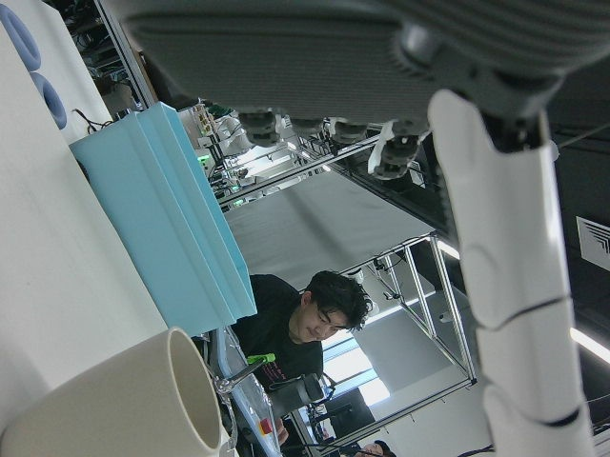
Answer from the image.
As for the surface at x=559, y=404 and the surface at x=90, y=409, the farther away is the surface at x=90, y=409.
As for the surface at x=152, y=369 and the surface at x=588, y=41, the farther away is the surface at x=152, y=369.
As for the surface at x=215, y=73 and the surface at x=104, y=433, the farther away is the surface at x=104, y=433.
Relative to the camera, the surface at x=487, y=118 sits at a depth of 0.072 metres.
Between the surface at x=104, y=433 and the surface at x=487, y=118, the distance is 0.238 metres.
